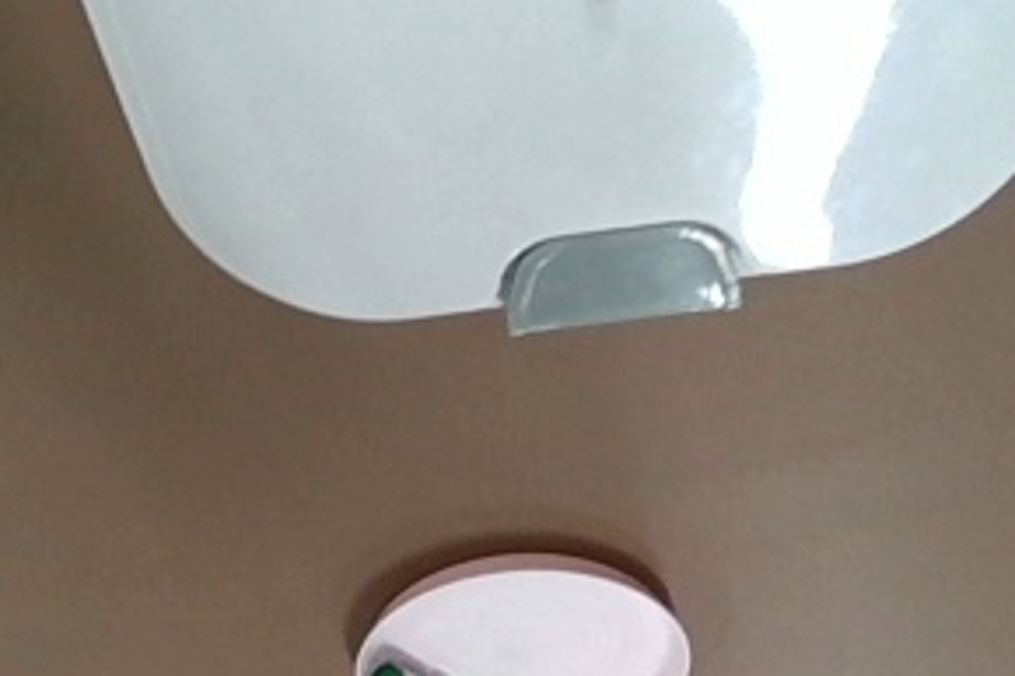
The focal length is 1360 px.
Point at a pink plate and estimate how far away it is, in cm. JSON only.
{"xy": [565, 649], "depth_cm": 75.2}
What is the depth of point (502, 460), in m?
0.651
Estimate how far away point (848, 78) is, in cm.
32.7
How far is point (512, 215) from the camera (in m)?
0.356
